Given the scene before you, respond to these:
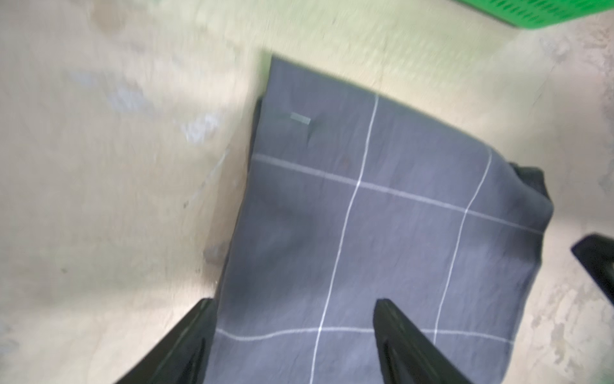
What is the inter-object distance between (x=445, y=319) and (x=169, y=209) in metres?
0.197

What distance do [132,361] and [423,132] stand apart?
211mm

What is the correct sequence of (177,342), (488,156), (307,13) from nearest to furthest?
(177,342) → (307,13) → (488,156)

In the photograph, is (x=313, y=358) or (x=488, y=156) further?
(x=488, y=156)

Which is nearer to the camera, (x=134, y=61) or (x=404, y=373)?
(x=404, y=373)

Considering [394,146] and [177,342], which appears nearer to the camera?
[177,342]

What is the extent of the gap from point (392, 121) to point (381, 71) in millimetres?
35

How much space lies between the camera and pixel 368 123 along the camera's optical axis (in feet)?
0.426

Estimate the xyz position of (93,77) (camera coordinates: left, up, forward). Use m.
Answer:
(0.102, 0.051, 0.098)

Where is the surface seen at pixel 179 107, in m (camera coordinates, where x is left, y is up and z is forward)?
(0.068, 0.042, 0.110)

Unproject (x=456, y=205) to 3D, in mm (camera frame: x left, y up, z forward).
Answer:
(-102, -9, 153)

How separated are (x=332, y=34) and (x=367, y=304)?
0.160 meters

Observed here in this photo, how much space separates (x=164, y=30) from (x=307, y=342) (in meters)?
0.179

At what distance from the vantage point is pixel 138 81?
0.340 feet

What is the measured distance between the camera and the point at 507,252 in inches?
6.87

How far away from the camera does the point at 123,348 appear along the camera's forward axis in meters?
0.112

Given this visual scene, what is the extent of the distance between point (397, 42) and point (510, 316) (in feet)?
0.719

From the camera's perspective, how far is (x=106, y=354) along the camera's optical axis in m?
0.110

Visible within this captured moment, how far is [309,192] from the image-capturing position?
0.123 meters

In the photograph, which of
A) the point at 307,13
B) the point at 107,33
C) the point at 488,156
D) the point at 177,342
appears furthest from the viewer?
the point at 488,156

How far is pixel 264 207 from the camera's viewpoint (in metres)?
0.118

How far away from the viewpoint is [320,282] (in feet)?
0.427

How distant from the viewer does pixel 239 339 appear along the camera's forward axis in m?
0.117
